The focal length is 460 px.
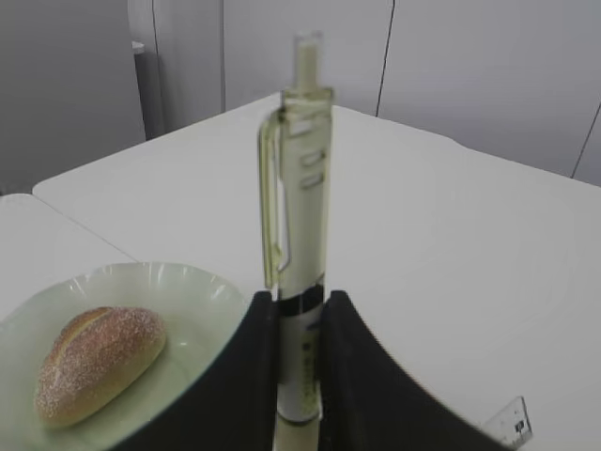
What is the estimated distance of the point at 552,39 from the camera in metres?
0.796

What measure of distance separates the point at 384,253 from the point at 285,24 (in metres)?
0.670

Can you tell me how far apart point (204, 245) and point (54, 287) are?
181 mm

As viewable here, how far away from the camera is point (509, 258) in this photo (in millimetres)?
568

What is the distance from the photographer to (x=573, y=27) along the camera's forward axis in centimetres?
77.2

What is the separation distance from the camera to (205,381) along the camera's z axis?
7.7 centimetres

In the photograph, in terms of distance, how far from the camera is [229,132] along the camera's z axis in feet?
2.807

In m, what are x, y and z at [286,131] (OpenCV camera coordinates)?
(-0.003, -0.017, 0.099)

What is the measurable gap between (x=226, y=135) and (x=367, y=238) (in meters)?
0.380

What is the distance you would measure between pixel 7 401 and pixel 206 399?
353mm

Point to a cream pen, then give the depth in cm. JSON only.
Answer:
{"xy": [299, 188], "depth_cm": 10.3}

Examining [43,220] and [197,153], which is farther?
[197,153]

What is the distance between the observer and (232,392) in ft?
0.242

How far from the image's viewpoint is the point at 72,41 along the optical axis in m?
1.104

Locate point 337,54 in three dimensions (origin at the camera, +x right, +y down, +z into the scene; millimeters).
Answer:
(76, -331, 1002)

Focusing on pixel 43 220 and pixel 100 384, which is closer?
pixel 100 384

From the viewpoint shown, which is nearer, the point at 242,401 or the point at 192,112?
the point at 242,401

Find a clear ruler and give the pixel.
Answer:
[512, 422]

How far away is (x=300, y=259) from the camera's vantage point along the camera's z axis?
0.108 m
